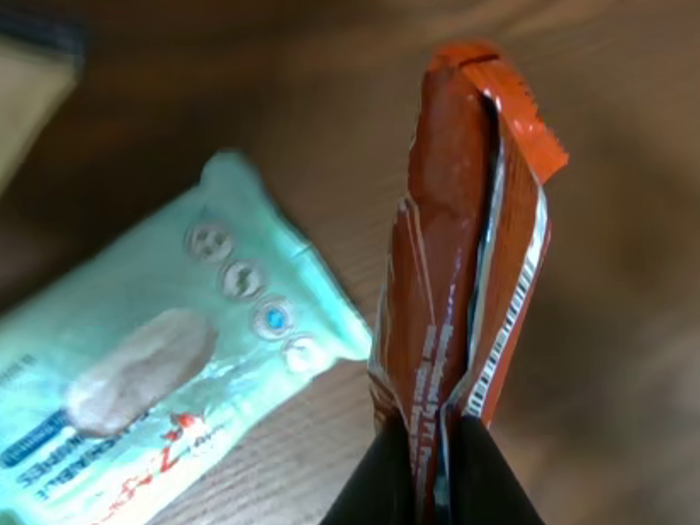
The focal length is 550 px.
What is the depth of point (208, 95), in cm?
18.4
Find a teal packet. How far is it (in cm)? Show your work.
Position in the image: (211, 274)
Endpoints: (50, 289), (188, 486)
Apparent span = sqrt((188 - 50)^2 + (486 - 289)^2) = 241 px
Real span ≈ 7.0 cm
Distance = focal length * real span / apparent span = 550 * 7.0 / 241 = 16.0 cm
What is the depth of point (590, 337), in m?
0.255
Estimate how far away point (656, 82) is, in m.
0.269
